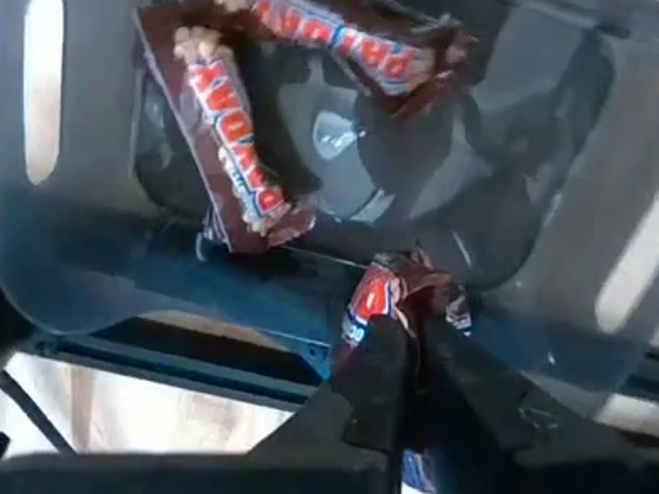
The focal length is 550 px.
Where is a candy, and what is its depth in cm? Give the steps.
Pixel: (253, 221)
Endpoints: (150, 7), (270, 247)
Size in pixels = sqrt((270 - 150)**2 + (247 - 7)**2) = 268 px
True size ~ 9.1 cm
Distance = focal length * true size / size in pixels = 550 * 9.1 / 268 = 18.7 cm
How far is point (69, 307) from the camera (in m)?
0.179
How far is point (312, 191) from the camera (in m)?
0.231
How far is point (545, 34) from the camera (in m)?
0.202
